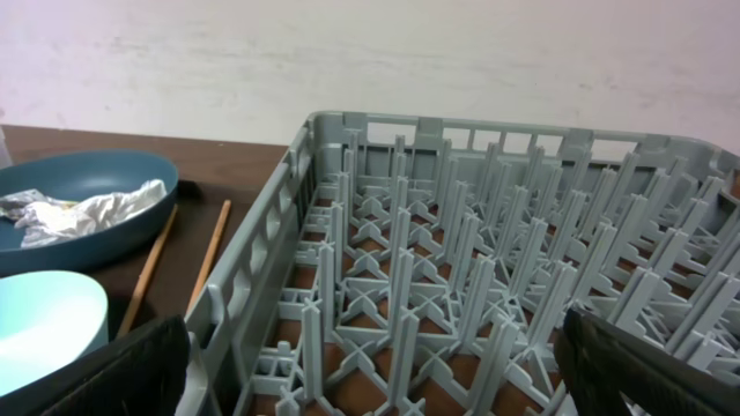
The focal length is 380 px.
Which side would I find the white bowl at (52, 301) on relative to my fingers, left or right?
left
Is the white bowl at (52, 301) beyond where the jaws end up after a 280 mm advance along their pointing direction?
no
